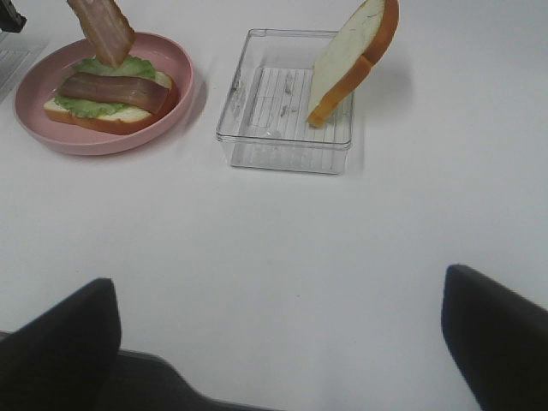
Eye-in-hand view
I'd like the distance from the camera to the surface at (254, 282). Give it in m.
About 0.367 m.

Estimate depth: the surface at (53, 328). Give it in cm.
About 8.9 cm.

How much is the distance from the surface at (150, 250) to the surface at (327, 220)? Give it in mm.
About 166 mm.

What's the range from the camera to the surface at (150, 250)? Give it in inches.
About 15.4 in.

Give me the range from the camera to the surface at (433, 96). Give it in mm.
About 501 mm.

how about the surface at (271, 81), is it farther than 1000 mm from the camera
No.

